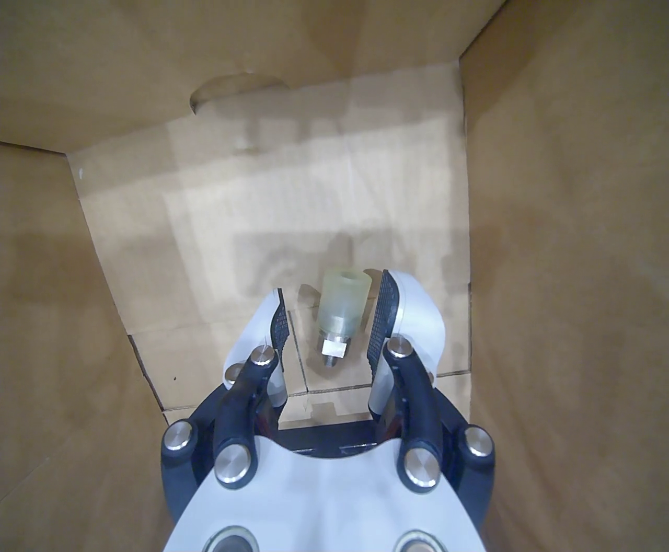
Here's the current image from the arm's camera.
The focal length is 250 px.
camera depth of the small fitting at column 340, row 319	5.5 in.
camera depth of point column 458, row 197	5.9 in.
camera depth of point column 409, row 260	6.2 in.
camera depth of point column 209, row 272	6.0 in.
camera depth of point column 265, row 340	3.7 in.
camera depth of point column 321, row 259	6.0 in.
